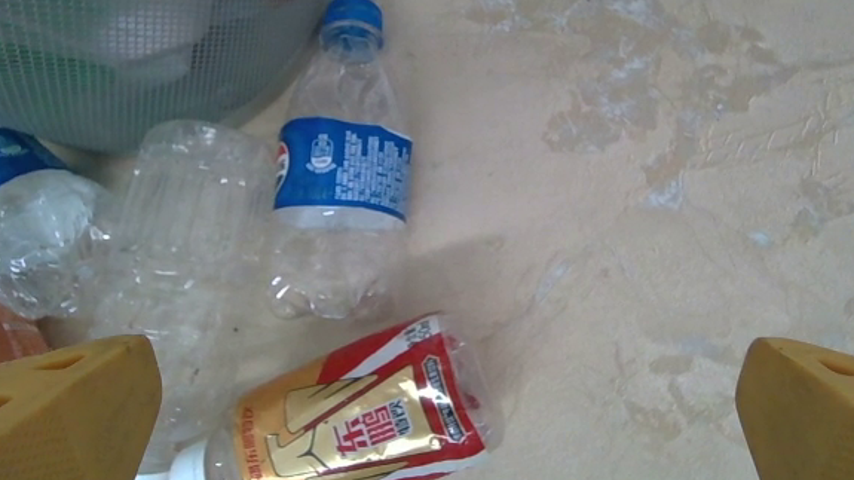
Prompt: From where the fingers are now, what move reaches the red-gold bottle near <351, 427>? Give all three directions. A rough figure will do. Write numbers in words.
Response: thirty-six millimetres left; one hundred fourteen millimetres down; seventy-eight millimetres forward

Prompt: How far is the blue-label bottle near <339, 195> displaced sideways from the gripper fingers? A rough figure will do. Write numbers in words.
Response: forty-seven millimetres left

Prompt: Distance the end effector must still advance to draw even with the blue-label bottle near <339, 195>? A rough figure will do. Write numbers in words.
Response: one hundred forty-seven millimetres

